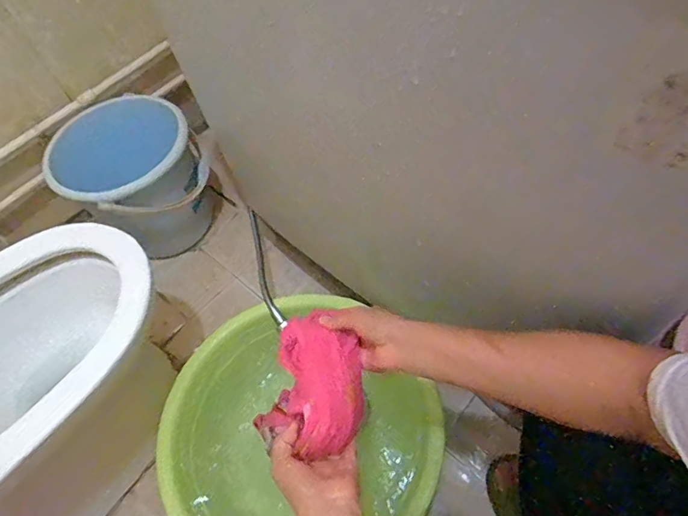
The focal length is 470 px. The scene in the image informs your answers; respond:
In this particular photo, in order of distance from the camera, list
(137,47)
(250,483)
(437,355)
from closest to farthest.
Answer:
(437,355) < (250,483) < (137,47)

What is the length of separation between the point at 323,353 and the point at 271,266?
0.66m

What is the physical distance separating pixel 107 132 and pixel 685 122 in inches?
49.65

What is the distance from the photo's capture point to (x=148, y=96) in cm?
119.7

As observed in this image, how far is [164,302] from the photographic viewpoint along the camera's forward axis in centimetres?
114.2

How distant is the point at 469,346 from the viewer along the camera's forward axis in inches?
18.74

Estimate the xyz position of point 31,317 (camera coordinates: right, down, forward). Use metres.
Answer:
(-0.523, 0.099, 0.793)

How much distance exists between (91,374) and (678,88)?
30.91 inches

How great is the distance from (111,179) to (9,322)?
0.57 m

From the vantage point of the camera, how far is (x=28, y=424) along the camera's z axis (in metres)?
0.68

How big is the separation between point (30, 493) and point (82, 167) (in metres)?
0.76

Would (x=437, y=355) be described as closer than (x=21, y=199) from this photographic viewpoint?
Yes

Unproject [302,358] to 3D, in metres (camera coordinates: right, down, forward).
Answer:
(-0.049, 0.118, 0.559)

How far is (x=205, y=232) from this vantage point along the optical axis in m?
1.25

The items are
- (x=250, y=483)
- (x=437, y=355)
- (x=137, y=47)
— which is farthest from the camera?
(x=137, y=47)

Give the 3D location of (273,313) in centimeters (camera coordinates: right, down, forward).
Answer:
(-13.1, 10.3, 88.3)

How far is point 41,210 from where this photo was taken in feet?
3.98

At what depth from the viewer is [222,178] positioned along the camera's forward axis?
4.420 feet

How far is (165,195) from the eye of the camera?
1067 millimetres

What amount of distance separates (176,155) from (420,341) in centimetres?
81.4

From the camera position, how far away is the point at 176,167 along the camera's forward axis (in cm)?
108.9

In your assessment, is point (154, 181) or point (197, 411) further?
point (154, 181)

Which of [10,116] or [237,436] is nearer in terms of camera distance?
[237,436]
